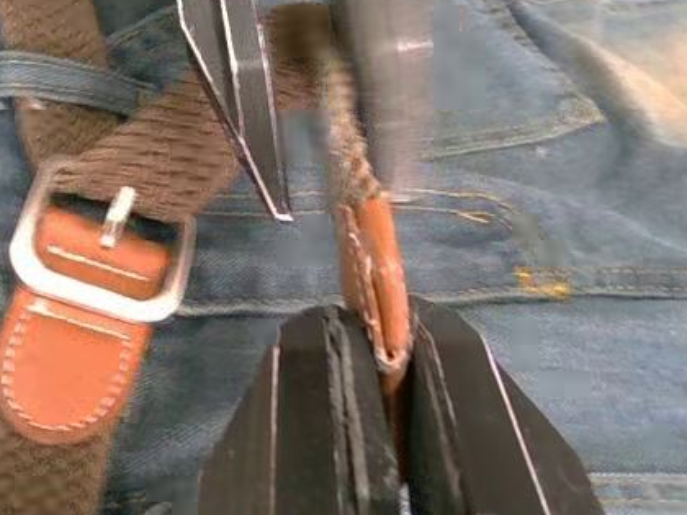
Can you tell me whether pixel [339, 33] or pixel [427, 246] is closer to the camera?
Pixel [339, 33].
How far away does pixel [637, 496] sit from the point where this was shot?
Roughly 185 millimeters.
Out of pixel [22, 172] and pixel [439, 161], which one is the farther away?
Pixel [439, 161].
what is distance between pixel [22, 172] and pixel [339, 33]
Roughly 103 millimeters.
